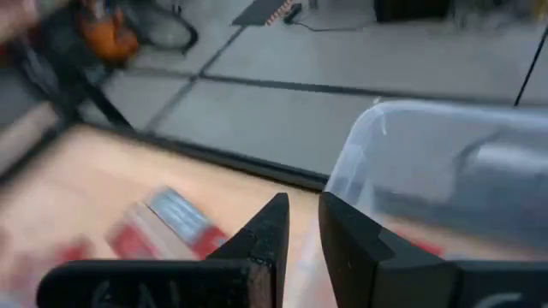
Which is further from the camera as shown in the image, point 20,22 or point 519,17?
point 20,22

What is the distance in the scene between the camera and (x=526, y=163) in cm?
17.7

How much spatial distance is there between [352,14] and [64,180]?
232.6cm

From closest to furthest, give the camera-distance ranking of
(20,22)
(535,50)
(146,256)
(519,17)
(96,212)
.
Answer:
(146,256) → (96,212) → (535,50) → (519,17) → (20,22)

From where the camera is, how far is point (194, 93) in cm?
211.8

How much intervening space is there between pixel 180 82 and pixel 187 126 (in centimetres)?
60.3

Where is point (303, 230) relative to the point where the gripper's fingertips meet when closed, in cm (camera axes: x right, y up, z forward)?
(2.2, -6.5, 20.3)

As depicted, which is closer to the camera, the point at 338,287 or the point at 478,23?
the point at 338,287

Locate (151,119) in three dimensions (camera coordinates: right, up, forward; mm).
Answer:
(-915, 278, 2052)

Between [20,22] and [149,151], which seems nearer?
[149,151]

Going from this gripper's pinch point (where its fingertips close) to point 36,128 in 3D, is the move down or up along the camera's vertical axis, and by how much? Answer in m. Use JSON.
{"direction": "up", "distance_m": 0.079}

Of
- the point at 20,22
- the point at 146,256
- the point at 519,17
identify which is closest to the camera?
the point at 146,256

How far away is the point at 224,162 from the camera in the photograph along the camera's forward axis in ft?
1.295

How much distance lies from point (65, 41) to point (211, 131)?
1.722m

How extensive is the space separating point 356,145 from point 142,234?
301mm

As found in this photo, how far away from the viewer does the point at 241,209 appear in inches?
13.86

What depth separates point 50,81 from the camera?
231.4 cm

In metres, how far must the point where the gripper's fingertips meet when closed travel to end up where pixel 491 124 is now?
0.141

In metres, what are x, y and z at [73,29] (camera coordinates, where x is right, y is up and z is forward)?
(-1.786, 1.127, 2.423)

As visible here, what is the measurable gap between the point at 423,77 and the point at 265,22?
156.6cm

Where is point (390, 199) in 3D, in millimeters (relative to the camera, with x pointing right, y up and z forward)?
(124, -46, 298)

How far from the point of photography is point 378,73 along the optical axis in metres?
1.710

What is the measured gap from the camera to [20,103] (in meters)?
2.760

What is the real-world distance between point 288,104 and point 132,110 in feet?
4.268

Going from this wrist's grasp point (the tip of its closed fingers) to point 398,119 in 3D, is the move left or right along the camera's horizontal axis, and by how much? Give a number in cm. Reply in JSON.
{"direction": "right", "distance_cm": 7.7}

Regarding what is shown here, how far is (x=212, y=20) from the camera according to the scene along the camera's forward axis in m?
2.907

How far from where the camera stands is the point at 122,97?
2.386m
